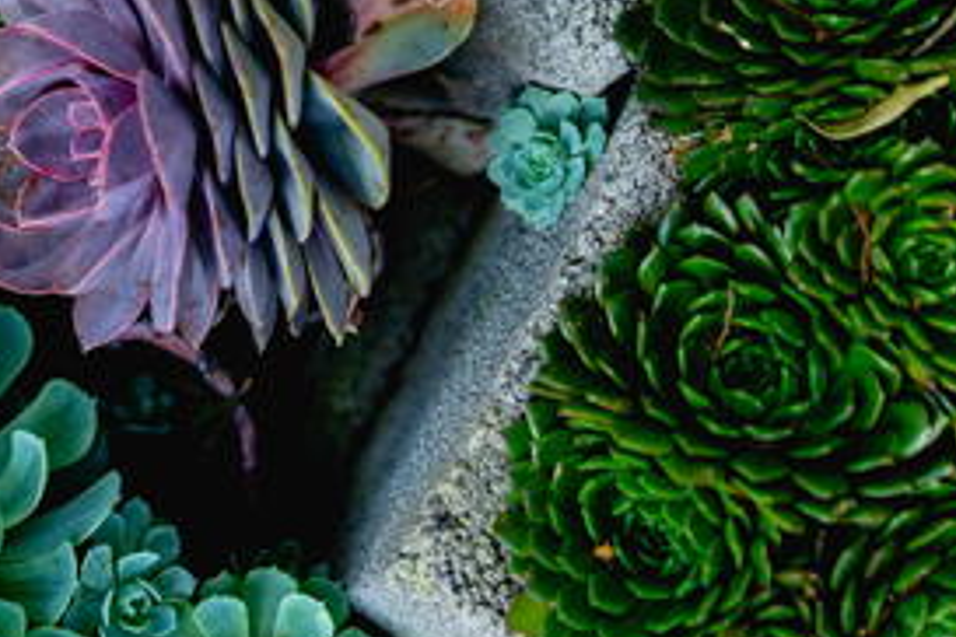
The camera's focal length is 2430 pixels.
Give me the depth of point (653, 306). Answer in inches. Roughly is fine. 23
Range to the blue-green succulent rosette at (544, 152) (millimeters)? 627
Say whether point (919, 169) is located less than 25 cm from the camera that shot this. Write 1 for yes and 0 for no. 0
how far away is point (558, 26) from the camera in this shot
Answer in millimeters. 619
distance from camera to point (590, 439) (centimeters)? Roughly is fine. 57
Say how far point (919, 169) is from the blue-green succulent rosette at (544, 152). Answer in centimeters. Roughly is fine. 11
